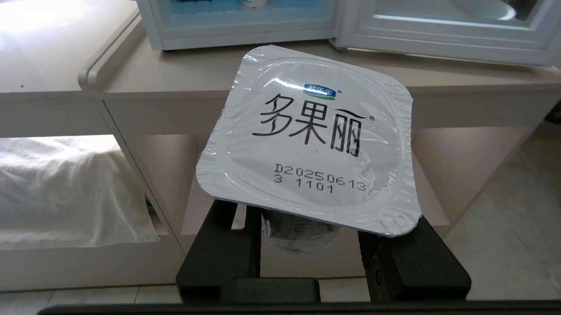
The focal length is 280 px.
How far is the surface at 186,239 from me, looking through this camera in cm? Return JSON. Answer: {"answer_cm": 84.0}
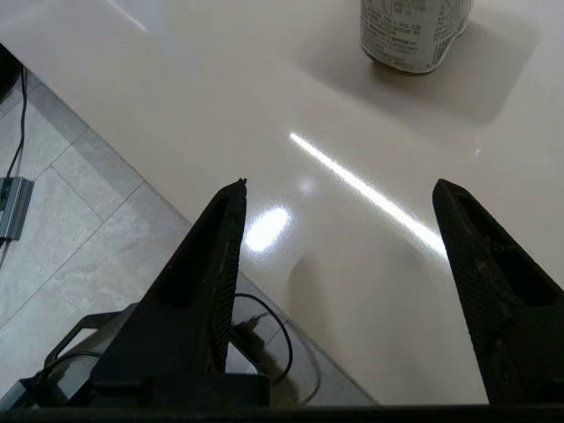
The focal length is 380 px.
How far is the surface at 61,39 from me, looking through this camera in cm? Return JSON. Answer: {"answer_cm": 25.0}
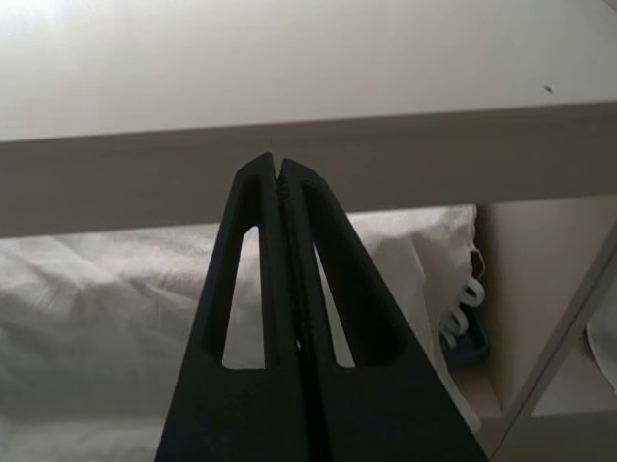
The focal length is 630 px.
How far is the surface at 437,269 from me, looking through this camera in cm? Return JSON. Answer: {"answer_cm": 76.4}
